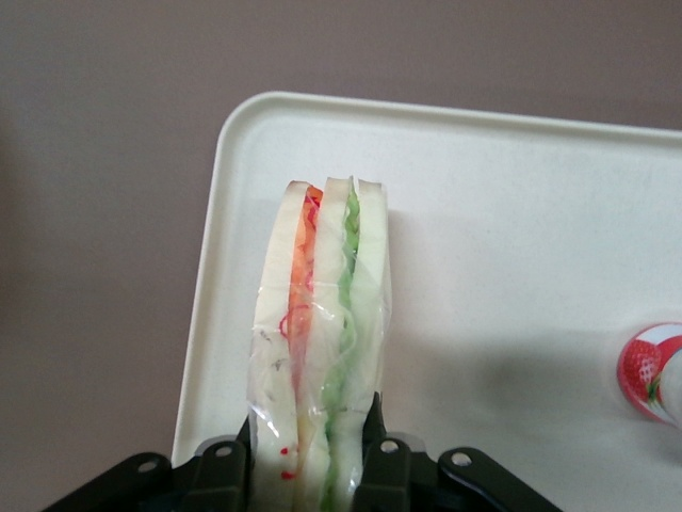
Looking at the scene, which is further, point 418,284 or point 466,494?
point 418,284

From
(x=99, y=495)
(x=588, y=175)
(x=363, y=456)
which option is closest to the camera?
(x=99, y=495)

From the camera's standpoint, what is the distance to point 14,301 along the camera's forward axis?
0.895 feet

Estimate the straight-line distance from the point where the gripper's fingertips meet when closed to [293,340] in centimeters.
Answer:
4.7

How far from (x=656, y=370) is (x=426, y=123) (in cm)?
16.1

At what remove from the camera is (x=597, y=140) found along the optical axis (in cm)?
21.4

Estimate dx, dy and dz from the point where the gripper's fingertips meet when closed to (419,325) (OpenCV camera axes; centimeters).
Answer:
(5.3, -1.7, 6.4)

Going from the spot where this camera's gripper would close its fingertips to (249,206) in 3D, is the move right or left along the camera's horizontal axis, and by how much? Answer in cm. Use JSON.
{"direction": "left", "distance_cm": 4.3}

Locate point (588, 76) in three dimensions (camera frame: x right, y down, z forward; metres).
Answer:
(0.130, -0.098, 0.217)

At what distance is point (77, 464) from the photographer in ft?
0.87

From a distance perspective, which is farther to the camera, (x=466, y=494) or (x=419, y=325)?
(x=419, y=325)

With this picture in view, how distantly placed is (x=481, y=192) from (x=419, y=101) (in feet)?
0.20

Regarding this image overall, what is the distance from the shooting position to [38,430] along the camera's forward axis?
0.27 meters

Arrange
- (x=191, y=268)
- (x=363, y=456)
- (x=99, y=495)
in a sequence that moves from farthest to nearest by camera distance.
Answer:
1. (x=191, y=268)
2. (x=363, y=456)
3. (x=99, y=495)

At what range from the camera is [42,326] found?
26.9 cm

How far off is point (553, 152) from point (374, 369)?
0.530 feet

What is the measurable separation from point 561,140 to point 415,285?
4.27 inches

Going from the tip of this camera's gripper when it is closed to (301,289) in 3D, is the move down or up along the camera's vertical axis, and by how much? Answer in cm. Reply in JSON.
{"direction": "up", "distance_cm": 4.4}

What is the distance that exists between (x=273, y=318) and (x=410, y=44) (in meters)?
0.18

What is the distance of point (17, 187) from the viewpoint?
27.3cm

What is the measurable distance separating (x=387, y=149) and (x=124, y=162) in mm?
167

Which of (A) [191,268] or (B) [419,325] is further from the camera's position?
(A) [191,268]

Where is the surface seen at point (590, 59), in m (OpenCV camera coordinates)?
(0.131, -0.107, 0.217)

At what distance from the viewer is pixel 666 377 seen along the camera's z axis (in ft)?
0.56

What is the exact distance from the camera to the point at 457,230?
0.22m

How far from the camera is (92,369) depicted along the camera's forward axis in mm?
264

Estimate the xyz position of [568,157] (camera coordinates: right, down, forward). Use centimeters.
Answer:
(11.8, -5.5, 21.6)
